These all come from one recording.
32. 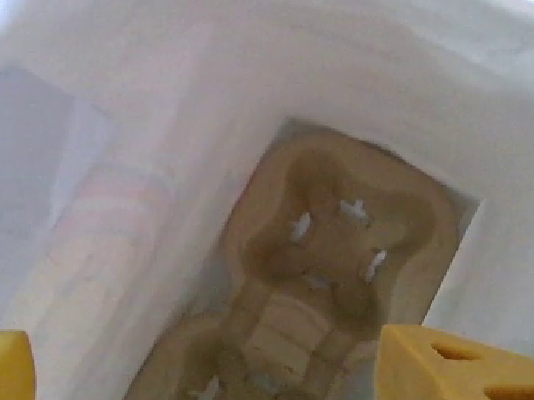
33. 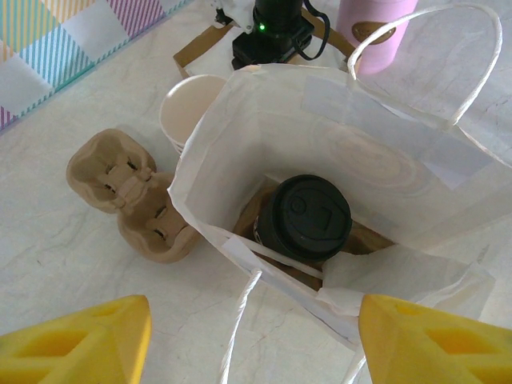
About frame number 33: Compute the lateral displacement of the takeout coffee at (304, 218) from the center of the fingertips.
Right: 50 mm
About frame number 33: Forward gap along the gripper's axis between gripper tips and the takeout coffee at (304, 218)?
191 mm
